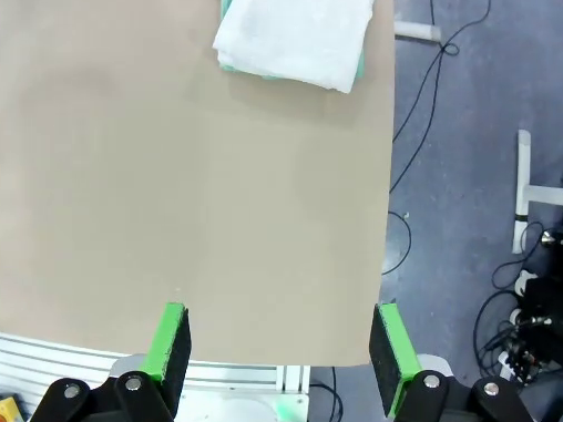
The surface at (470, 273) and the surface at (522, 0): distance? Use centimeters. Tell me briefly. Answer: Measured in 3D, the distance from the surface at (470, 273) to the surface at (522, 0) is 122.5 centimeters.
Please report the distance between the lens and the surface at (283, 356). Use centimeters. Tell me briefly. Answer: From where the picture was taken, the surface at (283, 356) is about 53.3 centimeters away.
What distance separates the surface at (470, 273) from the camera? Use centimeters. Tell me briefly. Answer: The z-distance from the camera to the surface at (470, 273) is 148.0 centimeters.
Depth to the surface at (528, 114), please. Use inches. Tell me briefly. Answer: In camera coordinates, the surface at (528, 114) has a depth of 56.3 inches.
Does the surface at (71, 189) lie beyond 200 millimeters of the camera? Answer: yes
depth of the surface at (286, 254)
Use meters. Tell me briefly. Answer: From the viewpoint of this photo, the surface at (286, 254) is 0.520 meters away.
